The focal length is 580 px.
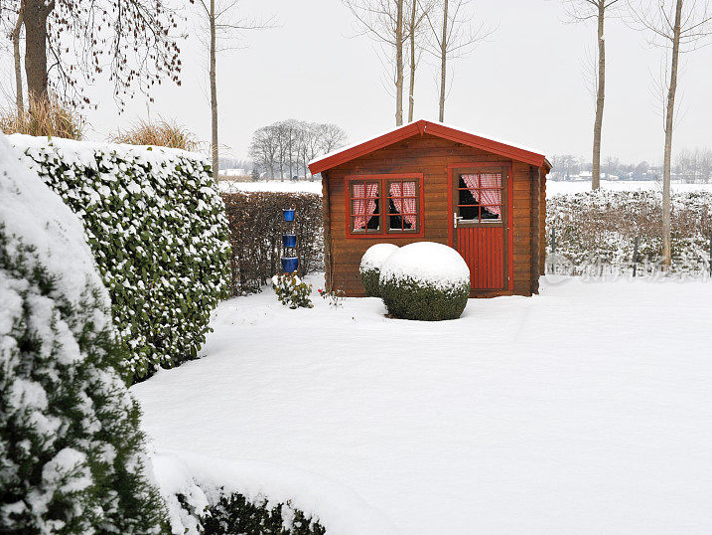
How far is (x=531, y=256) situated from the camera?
1063 centimetres

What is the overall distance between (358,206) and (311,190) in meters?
22.2

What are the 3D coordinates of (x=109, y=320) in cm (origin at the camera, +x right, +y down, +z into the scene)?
(-59, 13, 140)

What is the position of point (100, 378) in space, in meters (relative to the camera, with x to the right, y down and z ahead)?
(-0.59, 0.26, 1.34)

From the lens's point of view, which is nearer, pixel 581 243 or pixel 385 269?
pixel 385 269

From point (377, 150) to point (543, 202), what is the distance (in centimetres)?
532

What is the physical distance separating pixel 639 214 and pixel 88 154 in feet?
63.4

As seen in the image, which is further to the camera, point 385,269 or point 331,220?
point 331,220

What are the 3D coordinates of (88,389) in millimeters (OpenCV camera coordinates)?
(-604, 275, 1313)

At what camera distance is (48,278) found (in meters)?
1.23

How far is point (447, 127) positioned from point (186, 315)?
256 inches

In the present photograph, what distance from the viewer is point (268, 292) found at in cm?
1213

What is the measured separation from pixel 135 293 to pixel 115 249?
1.46 ft

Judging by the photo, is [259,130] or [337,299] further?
[259,130]

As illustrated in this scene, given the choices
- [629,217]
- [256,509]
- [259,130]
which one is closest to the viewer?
[256,509]

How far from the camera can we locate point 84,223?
4563 mm

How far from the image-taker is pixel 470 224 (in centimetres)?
1094

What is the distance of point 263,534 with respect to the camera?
242 centimetres

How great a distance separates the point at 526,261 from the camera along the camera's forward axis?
1071cm

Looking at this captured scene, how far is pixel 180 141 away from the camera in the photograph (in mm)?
6458

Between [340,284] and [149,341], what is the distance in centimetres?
646

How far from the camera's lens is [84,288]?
4.32 ft

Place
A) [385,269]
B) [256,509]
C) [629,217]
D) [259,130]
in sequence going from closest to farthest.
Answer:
[256,509] < [385,269] < [629,217] < [259,130]
